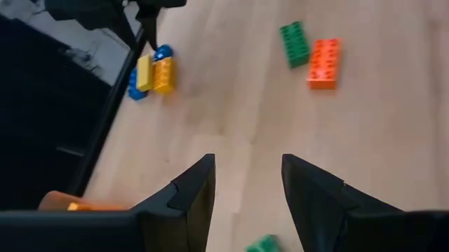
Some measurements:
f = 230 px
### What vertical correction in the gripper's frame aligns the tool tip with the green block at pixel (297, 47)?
Up: 5.3 cm.

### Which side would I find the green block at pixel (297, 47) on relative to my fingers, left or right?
Right.

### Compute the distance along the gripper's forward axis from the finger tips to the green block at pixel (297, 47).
22.8 cm.

